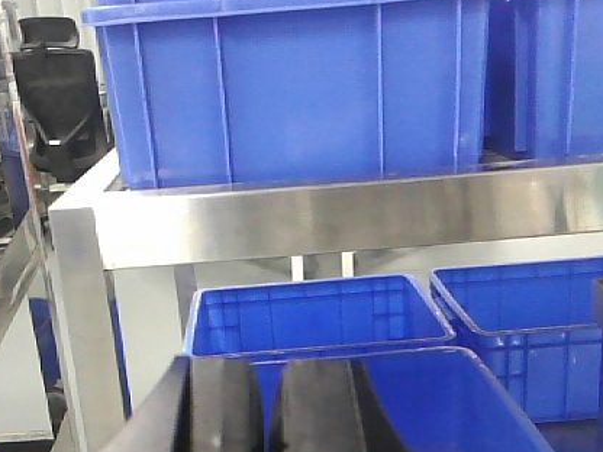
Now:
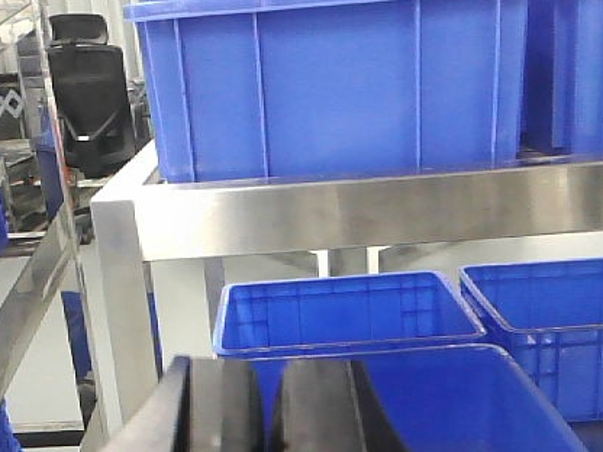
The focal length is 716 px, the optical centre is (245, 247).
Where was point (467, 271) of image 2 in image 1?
[437, 274]
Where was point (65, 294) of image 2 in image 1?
[33, 302]
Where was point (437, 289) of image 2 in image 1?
[407, 292]
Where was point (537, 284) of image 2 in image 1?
[505, 286]
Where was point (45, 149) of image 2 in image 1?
[11, 155]
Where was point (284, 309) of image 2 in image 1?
[256, 314]
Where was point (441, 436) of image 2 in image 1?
[412, 440]
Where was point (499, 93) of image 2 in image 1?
[461, 98]
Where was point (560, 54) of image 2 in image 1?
[521, 58]
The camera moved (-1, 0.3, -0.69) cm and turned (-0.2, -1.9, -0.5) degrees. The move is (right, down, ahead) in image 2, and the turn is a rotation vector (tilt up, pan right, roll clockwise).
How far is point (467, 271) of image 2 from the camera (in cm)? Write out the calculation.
Same point in image 1: (437, 274)
Lens distortion: small
With the camera's turn undone = (437, 274) rotated by (0.2, 1.9, 0.5) degrees = (462, 274)
Shift in x = 462 - 467 = -5 px, too small to triangulate
Depth by eye: about 135.7 cm
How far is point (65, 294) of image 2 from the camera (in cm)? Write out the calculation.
Same point in image 1: (33, 302)
Lens distortion: small
With the camera's turn undone = (33, 302) rotated by (0.2, 1.9, 0.5) degrees = (58, 297)
Shift in x = 58 - 65 = -7 px, too small to triangulate
Depth by eye: about 130.5 cm
